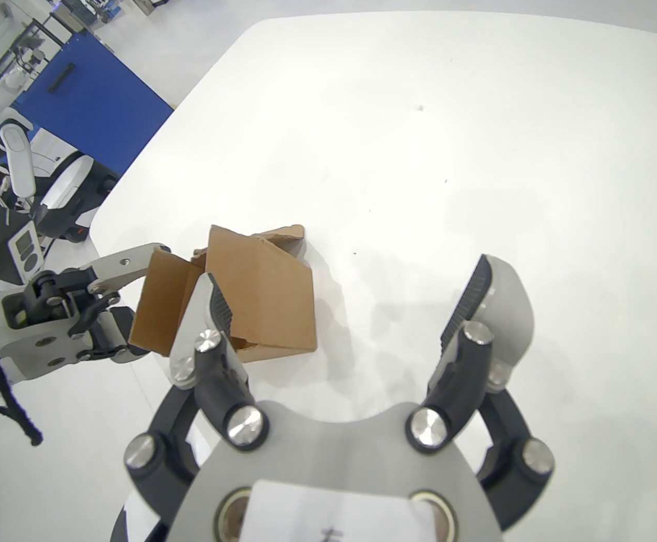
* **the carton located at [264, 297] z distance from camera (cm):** 18.3
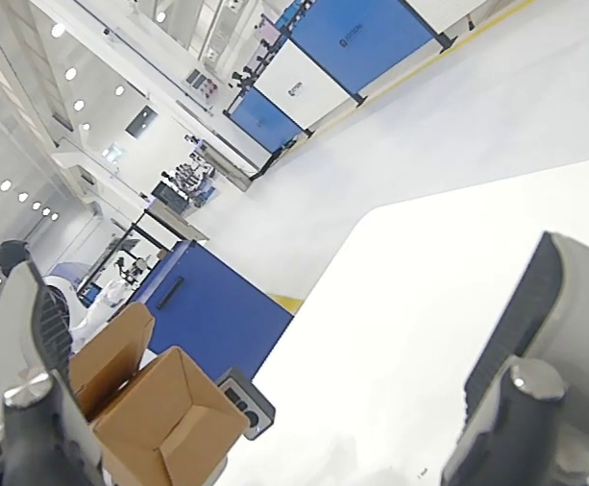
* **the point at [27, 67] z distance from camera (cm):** 517.5
